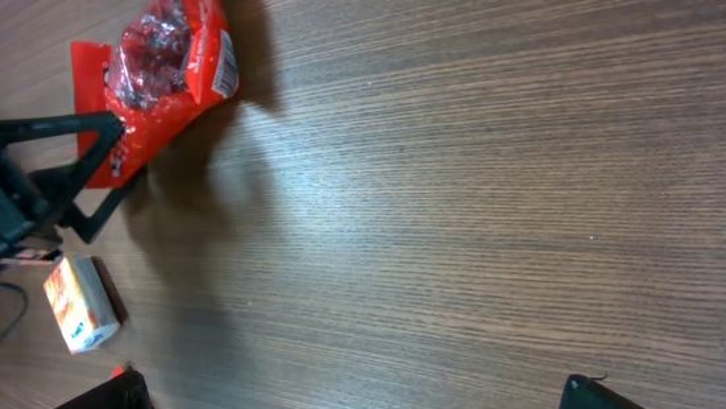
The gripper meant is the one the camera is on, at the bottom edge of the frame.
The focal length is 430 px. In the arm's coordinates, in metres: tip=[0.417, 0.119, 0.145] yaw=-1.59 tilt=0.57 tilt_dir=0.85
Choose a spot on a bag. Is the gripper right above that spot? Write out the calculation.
Bag: at (153, 79)
Going straight down, the gripper lands at: (479, 283)
Gap right in the picture ≈ -0.202 m
Gap up in the picture ≈ 0.122 m
Picture right, in the arm's axes = (cos(yaw), sin(yaw)) = (cos(-1.59), sin(-1.59)) = (-0.019, -1.000)
Picture up, in the arm's axes = (-sin(yaw), cos(yaw)) = (1.000, -0.019)
Move = gap right × picture right + gap up × picture up = -0.202 × (-0.019, -1.000) + 0.122 × (1.000, -0.019) = (0.126, 0.200) m
Target = tip + move = (0.417, 0.119) + (0.126, 0.200) = (0.543, 0.319) m
Distance to move = √(0.126² + 0.200²) = 0.236 m
Lined up (within 0.02 m)? 0.236 ≥ 0.02, so no
